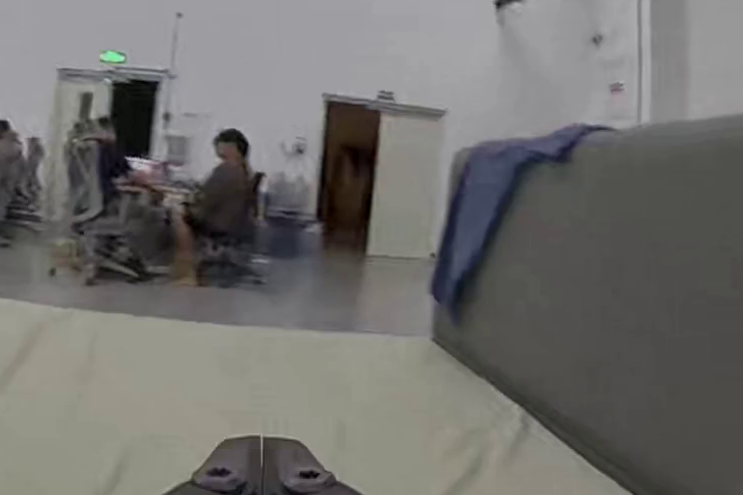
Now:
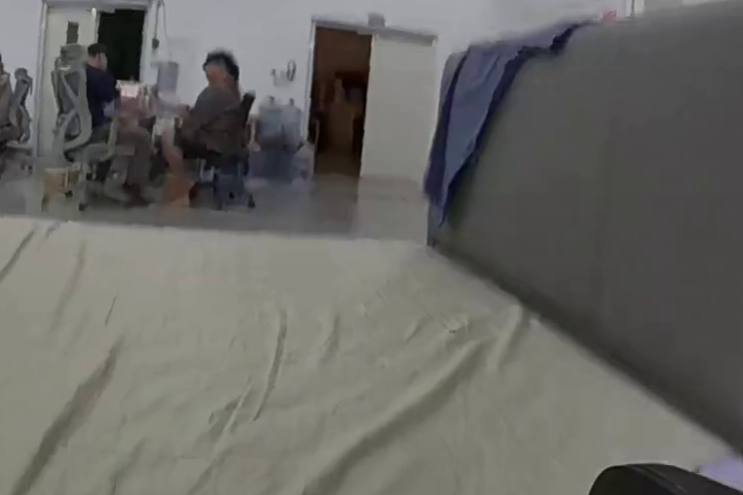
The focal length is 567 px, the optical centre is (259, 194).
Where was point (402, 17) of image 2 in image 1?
[412, 94]
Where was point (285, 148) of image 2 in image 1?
[292, 223]
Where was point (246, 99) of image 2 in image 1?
[255, 177]
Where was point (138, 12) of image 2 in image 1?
[151, 84]
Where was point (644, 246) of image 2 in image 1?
[642, 356]
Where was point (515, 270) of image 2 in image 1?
[518, 372]
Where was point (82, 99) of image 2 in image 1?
[93, 174]
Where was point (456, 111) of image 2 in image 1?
[463, 214]
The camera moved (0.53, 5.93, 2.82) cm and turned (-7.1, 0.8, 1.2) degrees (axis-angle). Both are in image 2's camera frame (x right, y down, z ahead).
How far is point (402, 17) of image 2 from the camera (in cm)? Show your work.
In image 1: (412, 94)
Lens distortion: too large to triangulate
Depth by eye ~ 721.7 cm
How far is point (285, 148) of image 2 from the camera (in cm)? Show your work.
In image 1: (292, 223)
Lens distortion: small
Without the rotation = (292, 223) rotated by (7.1, -0.8, -1.2) degrees = (284, 152)
Parallax in y = 152 - 148 = 4 px, too small to triangulate
Depth by eye ~ 644.1 cm
